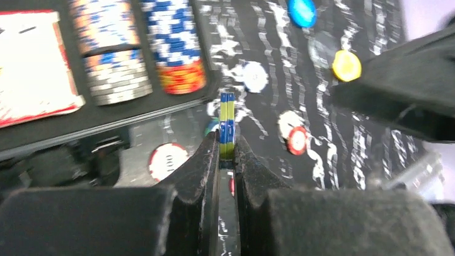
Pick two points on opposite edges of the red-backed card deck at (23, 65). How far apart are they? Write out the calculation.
True size ≈ 6.8 cm
Edge pixels: (21, 10), (26, 121)
Apparent size = √((26 − 21)² + (121 − 10)²) = 111 px
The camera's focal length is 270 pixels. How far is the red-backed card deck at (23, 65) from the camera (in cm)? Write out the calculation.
Depth = focal length × true size / apparent size = 270 × 6.8 / 111 = 16.5 cm
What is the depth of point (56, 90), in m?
0.174
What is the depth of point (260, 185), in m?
0.080
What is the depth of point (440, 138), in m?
0.182
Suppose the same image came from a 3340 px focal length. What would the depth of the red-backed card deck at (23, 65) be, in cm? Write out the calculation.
Depth = focal length × true size / apparent size = 3340 × 6.8 / 111 = 204.6 cm
